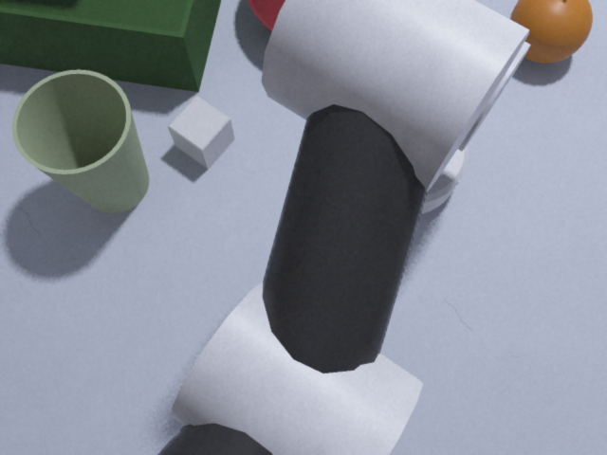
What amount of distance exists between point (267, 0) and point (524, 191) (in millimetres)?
274

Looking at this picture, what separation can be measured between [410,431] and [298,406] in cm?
23.5

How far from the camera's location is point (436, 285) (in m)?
0.46

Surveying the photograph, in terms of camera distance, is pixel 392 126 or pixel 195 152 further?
pixel 195 152

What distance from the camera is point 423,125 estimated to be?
0.21 m

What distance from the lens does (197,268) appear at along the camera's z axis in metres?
0.46

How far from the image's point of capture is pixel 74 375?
0.43 meters

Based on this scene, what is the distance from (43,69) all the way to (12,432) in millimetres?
297

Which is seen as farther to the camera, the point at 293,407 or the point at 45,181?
the point at 45,181

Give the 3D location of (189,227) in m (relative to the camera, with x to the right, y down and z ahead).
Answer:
(-0.090, 0.000, 0.473)

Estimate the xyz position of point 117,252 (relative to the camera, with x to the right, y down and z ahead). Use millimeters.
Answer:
(-145, 20, 466)

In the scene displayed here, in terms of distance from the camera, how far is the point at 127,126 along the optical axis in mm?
388

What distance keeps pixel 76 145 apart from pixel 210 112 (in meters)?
0.10

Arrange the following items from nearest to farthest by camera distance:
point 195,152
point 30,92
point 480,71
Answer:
point 480,71 → point 30,92 → point 195,152

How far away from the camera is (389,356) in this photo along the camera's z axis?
0.44 metres

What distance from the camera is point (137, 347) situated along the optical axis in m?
0.44

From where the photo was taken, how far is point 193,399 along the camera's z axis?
228 mm
